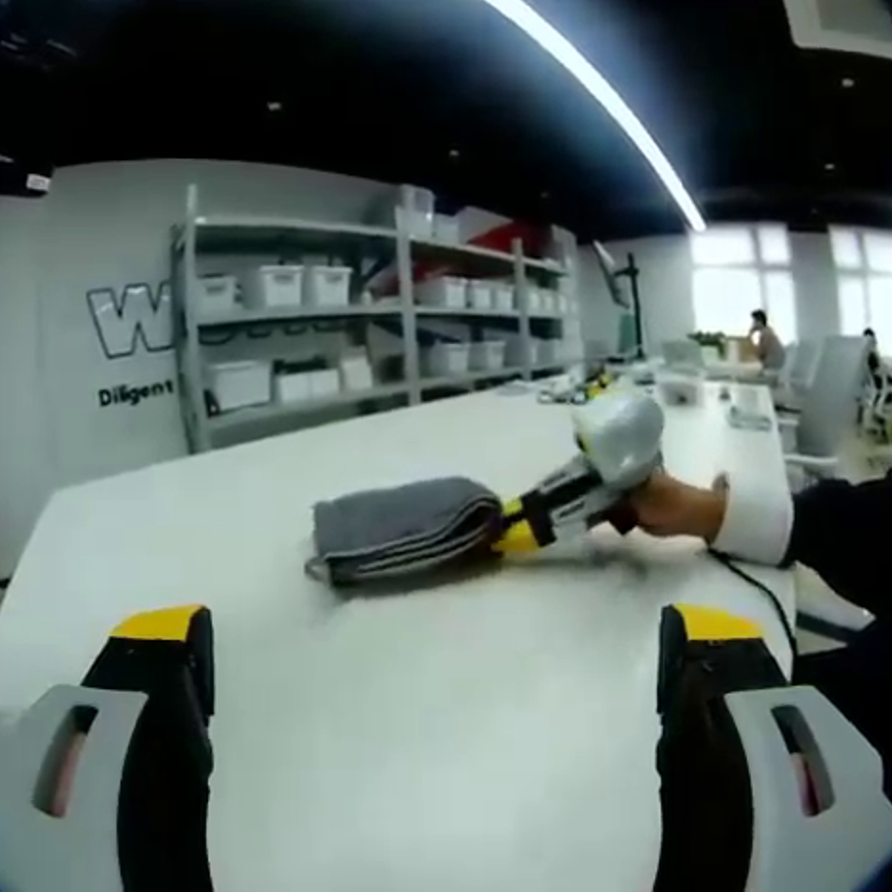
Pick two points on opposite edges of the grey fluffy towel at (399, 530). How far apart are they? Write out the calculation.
True size: about 18.6 cm
Edge pixels: (315, 546), (501, 511)
Size in pixels = sqrt((501 - 315)^2 + (546 - 511)^2) = 189 px
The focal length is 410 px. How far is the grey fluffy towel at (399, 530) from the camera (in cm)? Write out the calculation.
Depth = focal length * true size / size in pixels = 410 * 18.6 / 189 = 40.3 cm
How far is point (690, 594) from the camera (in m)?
0.28
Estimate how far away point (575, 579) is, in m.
0.34
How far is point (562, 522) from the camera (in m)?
0.35
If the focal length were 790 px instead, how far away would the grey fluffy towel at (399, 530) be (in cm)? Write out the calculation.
Depth = focal length * true size / size in pixels = 790 * 18.6 / 189 = 77.7 cm
